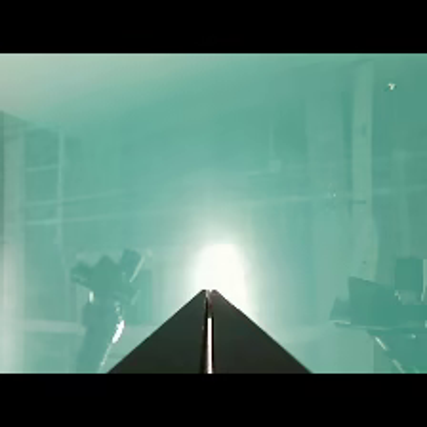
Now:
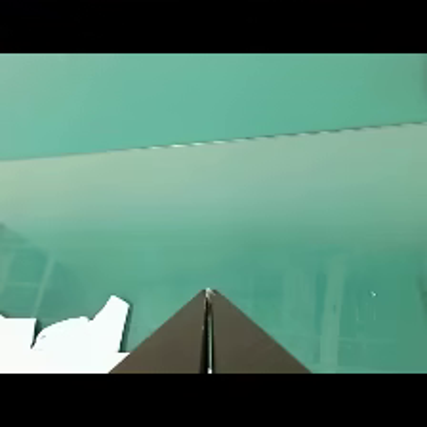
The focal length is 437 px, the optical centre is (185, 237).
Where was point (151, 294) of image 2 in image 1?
[88, 158]
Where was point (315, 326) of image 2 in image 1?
[303, 155]
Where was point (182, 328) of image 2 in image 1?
on the gripper
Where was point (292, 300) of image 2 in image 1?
[268, 124]
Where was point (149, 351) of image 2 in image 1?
on the gripper
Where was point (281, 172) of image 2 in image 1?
out of view
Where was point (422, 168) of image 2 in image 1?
out of view
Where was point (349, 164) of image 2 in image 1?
out of view
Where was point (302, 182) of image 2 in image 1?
out of view
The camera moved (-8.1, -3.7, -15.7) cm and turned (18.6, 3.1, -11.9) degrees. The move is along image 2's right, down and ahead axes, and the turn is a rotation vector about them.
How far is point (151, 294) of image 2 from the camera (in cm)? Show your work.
In image 1: (88, 158)
Lens distortion: small
With the camera's turn undone = (88, 158) rotated by (-18.6, -3.1, 11.9) degrees = (68, 279)
Parallax in x = 68 − 151 = -83 px
Pixels from centre = 68 − 185 = -117 px
Depth = (focal length × move right − pixels from centre × move ahead) / parallax = (437 × (-8.1) − (-117) × (-15.7)) / (-83) = (-3539.7 − 1836.9) / (-83) = -5376.6 / (-83) = 64.8 cm
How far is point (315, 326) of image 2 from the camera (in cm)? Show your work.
In image 1: (303, 155)
Lens distortion: small
With the camera's turn undone = (303, 155) rotated by (-18.6, -3.1, 11.9) degrees = (277, 321)
Parallax in x = 277 − 315 = -38 px
Pixels from centre = 277 − 185 = 92 px
Depth = (focal length × move right − pixels from centre × move ahead) / parallax = (437 × (-8.1) − 92 × (-15.7)) / (-38) = (-3539.7 − (-1444.4)) / (-38) = -2095.3 / (-38) = 55.1 cm
